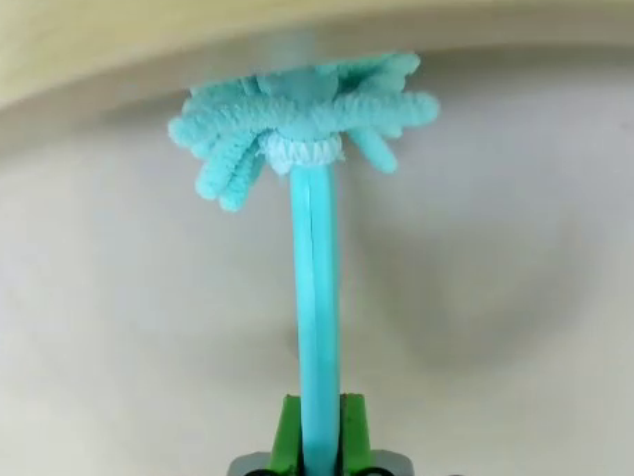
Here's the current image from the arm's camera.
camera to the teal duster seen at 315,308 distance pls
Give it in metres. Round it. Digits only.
0.12

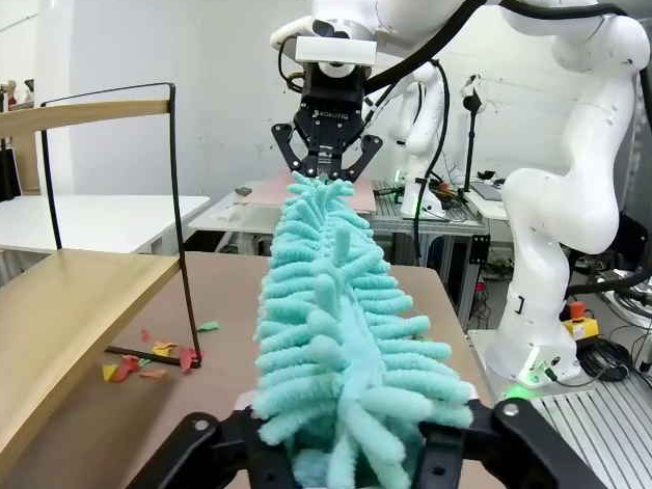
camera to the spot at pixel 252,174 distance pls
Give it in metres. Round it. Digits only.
3.31

